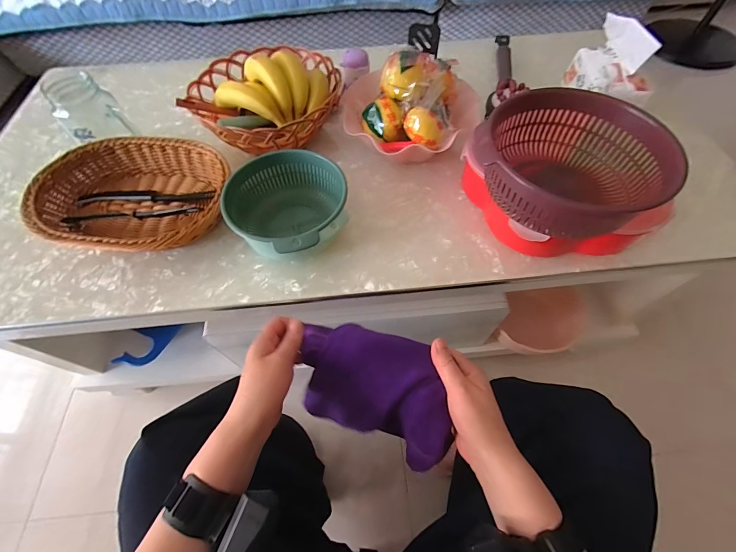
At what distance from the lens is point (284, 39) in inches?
53.95

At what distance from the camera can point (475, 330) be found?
2.311ft

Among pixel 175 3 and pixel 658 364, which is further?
pixel 175 3

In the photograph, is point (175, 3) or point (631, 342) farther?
point (175, 3)

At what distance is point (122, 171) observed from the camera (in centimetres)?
53.4

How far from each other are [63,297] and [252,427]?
0.350m

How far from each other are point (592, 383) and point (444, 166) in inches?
27.14

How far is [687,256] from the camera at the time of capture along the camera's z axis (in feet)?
1.521

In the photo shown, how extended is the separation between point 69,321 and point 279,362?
1.034 feet

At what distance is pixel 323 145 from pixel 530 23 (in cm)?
139.7

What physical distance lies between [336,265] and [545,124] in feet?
1.151

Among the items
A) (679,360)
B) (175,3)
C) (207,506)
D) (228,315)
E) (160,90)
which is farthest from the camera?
(175,3)

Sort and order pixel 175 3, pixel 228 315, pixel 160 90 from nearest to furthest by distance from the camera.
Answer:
pixel 228 315 < pixel 160 90 < pixel 175 3

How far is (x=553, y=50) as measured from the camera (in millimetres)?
707

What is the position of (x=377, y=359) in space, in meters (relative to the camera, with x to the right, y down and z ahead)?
(0.010, 0.088, 0.348)

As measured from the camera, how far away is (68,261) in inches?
18.70

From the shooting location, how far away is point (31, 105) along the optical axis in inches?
25.59

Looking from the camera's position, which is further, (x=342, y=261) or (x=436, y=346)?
(x=342, y=261)

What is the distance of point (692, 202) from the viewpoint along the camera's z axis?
46.3 cm

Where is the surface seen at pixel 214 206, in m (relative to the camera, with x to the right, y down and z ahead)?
(-0.208, -0.095, 0.448)

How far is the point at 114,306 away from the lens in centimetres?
44.6

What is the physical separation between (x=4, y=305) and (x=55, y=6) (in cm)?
128.6

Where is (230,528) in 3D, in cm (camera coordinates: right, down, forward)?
(-11.5, 21.2, 27.6)
